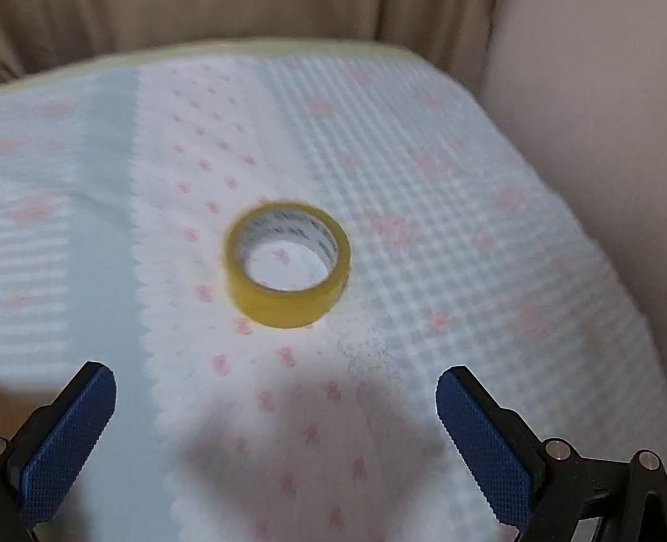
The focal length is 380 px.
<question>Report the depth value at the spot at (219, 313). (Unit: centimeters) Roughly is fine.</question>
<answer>28 cm</answer>
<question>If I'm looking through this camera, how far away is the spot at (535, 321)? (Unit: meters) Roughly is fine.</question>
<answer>0.29 m</answer>
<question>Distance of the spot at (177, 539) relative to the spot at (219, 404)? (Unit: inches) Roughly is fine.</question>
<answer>4 in</answer>
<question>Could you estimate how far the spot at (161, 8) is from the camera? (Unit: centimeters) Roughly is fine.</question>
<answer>48 cm</answer>
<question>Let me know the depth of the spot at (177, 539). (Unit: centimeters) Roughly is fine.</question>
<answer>18 cm</answer>
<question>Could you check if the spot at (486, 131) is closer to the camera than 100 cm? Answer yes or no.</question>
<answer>yes</answer>
